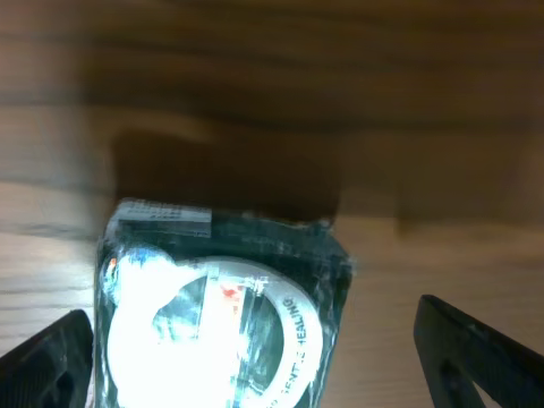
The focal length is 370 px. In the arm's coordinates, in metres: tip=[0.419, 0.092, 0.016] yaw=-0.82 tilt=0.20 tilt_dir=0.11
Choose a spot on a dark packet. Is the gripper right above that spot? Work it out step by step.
Dark packet: at (224, 296)
Spot straight below the gripper: (244, 337)
Error right in the image ≈ -0.005 m
Error up in the image ≈ 0.018 m
Image right, in the arm's axes = (cos(yaw), sin(yaw)) = (cos(-0.82), sin(-0.82)) = (0.682, -0.731)
Image up, in the arm's axes = (-sin(yaw), cos(yaw)) = (0.731, 0.682)
Move = error right × image right + error up × image up = -0.005 × (0.682, -0.731) + 0.018 × (0.731, 0.682) = (0.010, 0.016) m
Goal = tip + move = (0.419, 0.092) + (0.010, 0.016) = (0.429, 0.108) m
Length of the move = √(0.010² + 0.016²) = 0.019 m
Lined up (within 0.02 m)? 0.019 < 0.02, so yes
